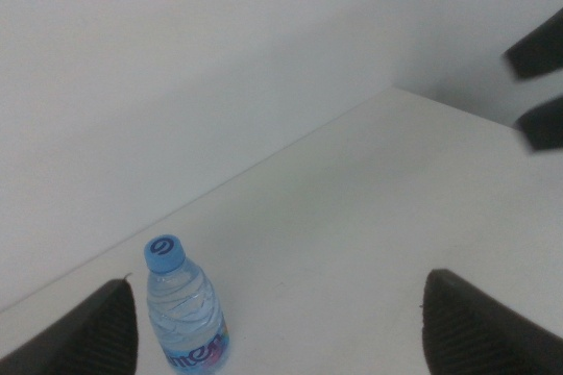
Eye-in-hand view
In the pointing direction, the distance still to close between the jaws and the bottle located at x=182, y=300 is 9 inches.
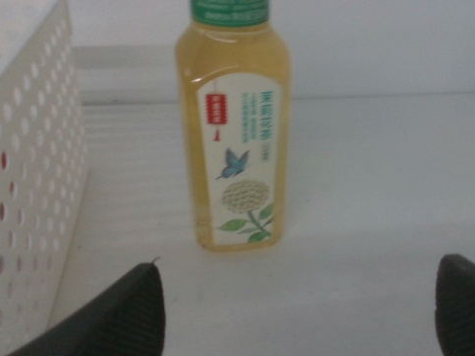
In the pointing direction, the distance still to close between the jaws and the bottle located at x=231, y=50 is 5 inches.
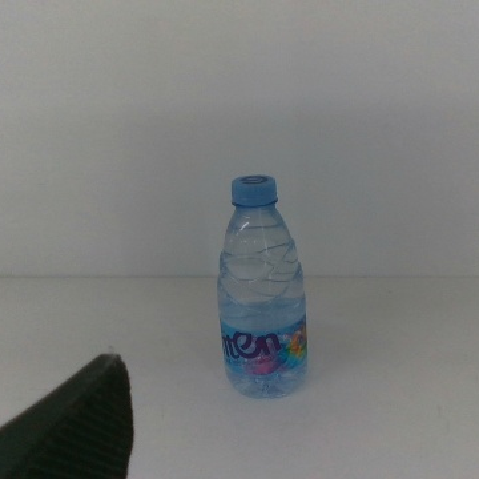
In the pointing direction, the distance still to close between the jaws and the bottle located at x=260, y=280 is 11 inches.
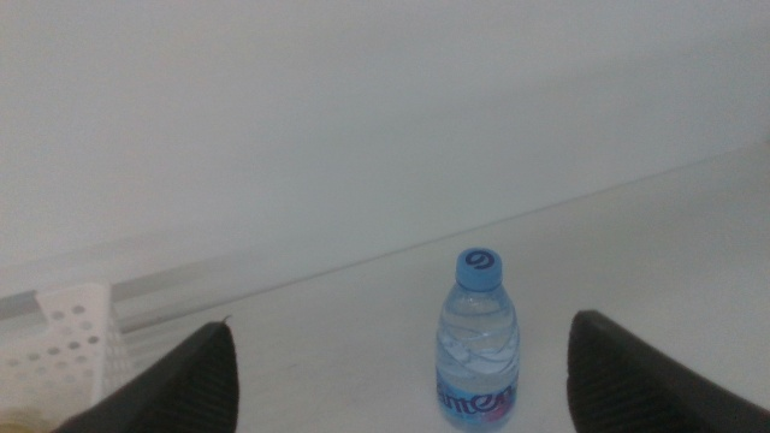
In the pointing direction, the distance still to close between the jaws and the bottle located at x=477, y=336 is 9 inches.
